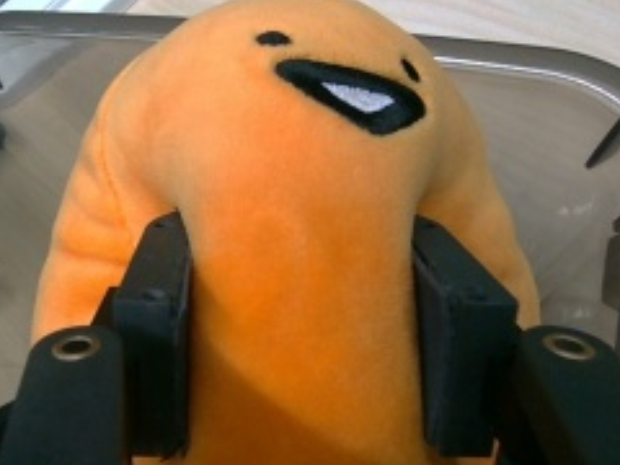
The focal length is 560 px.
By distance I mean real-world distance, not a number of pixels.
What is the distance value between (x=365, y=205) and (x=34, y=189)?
0.288 meters

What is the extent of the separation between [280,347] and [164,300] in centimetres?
1.8

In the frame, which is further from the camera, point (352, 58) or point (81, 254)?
point (81, 254)

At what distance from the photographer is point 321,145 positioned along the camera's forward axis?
0.083 metres

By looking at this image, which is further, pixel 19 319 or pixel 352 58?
pixel 19 319

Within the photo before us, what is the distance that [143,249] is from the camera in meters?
0.084

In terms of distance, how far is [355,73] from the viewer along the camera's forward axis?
90 millimetres

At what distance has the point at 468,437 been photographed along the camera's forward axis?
81 millimetres

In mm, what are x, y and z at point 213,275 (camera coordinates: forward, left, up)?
(81, 14, -6)

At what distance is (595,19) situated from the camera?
0.289 m

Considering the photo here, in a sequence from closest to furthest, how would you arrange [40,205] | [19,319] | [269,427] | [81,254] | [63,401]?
[63,401] < [269,427] < [81,254] < [19,319] < [40,205]

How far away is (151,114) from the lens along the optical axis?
0.306ft

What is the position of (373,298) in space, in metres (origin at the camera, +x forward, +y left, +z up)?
(0.083, -0.009, -0.009)

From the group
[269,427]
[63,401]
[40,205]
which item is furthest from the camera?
[40,205]

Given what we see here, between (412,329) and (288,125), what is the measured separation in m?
0.035

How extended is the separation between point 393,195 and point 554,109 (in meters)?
0.078

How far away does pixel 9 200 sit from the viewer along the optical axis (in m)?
0.317

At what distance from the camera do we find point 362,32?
95 mm

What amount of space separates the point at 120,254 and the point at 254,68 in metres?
0.048

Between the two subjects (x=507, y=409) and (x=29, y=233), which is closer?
(x=507, y=409)

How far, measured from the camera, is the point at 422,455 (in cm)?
8.4

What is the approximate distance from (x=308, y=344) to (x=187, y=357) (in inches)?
0.67

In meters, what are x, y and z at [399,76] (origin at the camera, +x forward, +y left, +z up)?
(0.093, -0.014, 0.026)
